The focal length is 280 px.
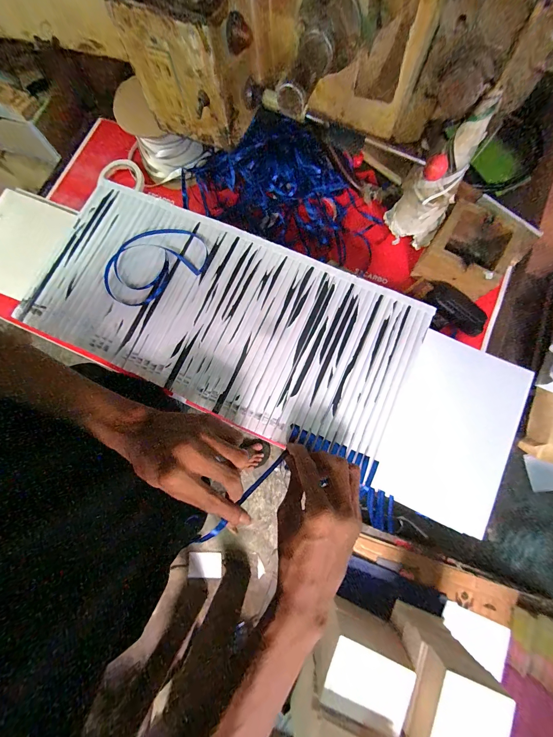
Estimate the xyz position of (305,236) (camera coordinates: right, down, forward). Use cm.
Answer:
(5.6, -25.6, 55.1)

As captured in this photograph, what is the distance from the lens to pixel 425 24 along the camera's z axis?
0.275 m

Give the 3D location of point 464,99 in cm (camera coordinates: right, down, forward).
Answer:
(20.6, -29.5, 31.0)

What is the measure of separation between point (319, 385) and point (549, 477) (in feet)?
4.670

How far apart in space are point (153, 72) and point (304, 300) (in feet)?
1.038

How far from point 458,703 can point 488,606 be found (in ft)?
1.198

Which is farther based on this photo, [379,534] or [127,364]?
[379,534]

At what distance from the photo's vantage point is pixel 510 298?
1193 millimetres

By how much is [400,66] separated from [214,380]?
1.330 ft

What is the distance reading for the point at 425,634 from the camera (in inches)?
34.12

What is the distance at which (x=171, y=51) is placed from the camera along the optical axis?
29.7 centimetres

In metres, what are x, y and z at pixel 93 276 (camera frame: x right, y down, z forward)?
(-0.244, -0.123, 0.378)

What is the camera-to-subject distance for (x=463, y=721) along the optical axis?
2.251ft

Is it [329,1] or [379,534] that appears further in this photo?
[379,534]

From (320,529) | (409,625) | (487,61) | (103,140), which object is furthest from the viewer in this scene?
(409,625)

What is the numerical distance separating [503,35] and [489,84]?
0.035m

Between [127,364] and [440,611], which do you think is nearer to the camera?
[127,364]

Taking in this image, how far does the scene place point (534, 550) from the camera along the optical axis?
1.145 metres

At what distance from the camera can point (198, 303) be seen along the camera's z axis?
364 mm

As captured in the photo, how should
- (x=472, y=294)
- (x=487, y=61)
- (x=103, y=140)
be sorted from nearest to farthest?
(x=487, y=61), (x=472, y=294), (x=103, y=140)

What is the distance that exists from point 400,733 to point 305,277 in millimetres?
1115

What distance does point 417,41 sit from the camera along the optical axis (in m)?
0.287

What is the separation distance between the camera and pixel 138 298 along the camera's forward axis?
0.369m
